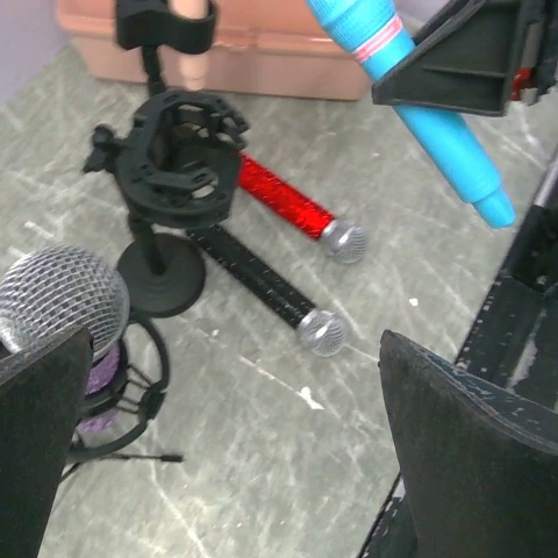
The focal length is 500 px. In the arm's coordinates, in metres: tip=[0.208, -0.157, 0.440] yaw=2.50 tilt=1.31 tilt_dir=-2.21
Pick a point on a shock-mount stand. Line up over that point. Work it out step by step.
Shock-mount stand: at (148, 163)
Where the gripper would land: (245, 462)
Offset right in the image ≈ -0.067 m
Offset up in the image ≈ 0.168 m
Image right, in the arm's axes = (cos(yaw), sin(yaw)) = (cos(2.50), sin(2.50)) = (-0.801, 0.598)
Image up, in the arm's axes = (-sin(yaw), cos(yaw)) = (-0.598, -0.801)
Move = offset right × image right + offset up × image up = -0.067 × (-0.801, 0.598) + 0.168 × (-0.598, -0.801) = (-0.047, -0.175) m
New position = tip + move = (0.208, -0.157) + (-0.047, -0.175) = (0.161, -0.332) m
Distance to move = √((-0.047)² + (-0.175)²) = 0.181 m
Lined up before moving (within 0.02 m)? 0.181 ≥ 0.02, so no
